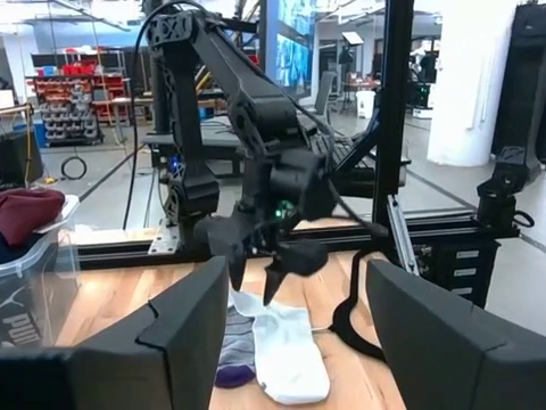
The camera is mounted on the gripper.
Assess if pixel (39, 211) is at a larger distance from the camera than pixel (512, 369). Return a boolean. true
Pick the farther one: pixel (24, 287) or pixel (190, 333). pixel (24, 287)
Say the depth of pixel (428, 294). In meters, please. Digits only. 0.081
